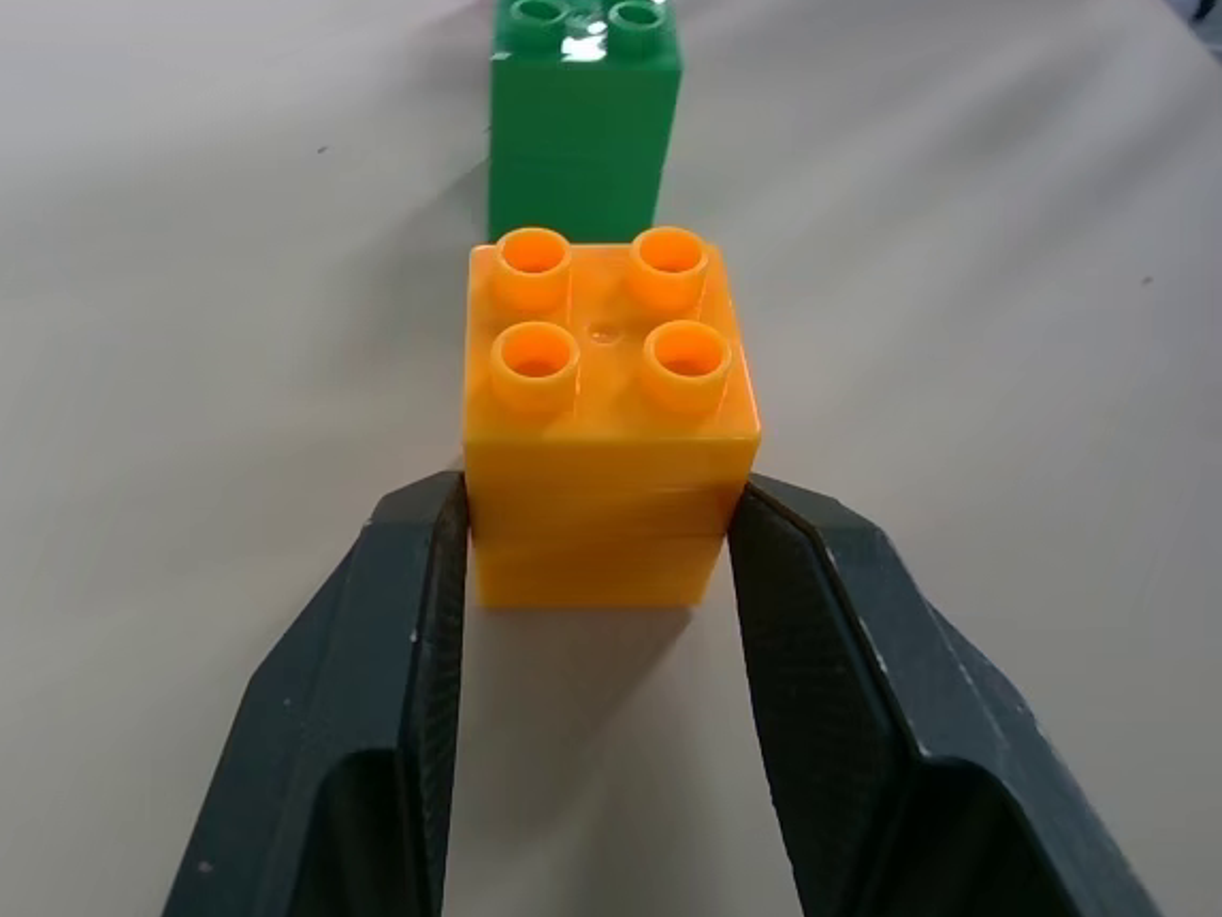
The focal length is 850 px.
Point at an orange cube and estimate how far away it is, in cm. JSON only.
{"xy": [613, 433], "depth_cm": 8.9}
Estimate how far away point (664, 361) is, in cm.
9.3
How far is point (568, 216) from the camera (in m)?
0.15
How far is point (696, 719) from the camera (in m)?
0.10
